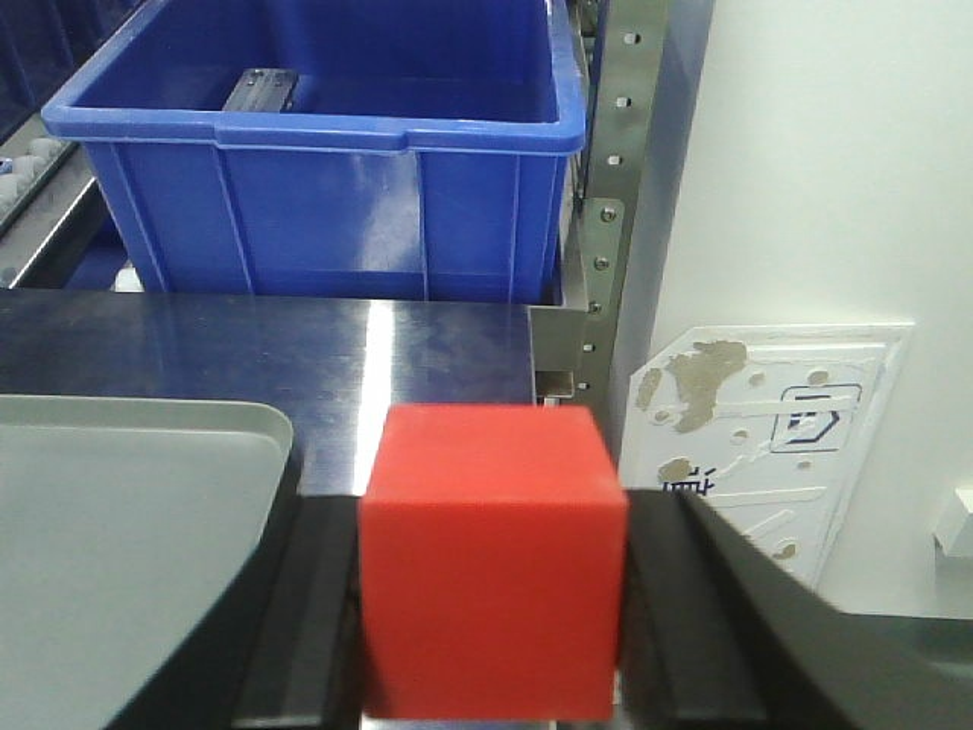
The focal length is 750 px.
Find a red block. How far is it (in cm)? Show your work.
Location: (494, 505)
Edges: (362, 561), (622, 561)
Apparent size = 622 − 362 = 260 px
Real size ≈ 3.1 cm
Depth = focal length × real size / apparent size = 750 × 3.1 / 260 = 8.9 cm
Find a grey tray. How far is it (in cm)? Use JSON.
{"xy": [137, 502], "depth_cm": 38.7}
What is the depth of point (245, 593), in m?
0.082
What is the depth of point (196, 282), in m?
0.571
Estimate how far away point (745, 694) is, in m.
0.073
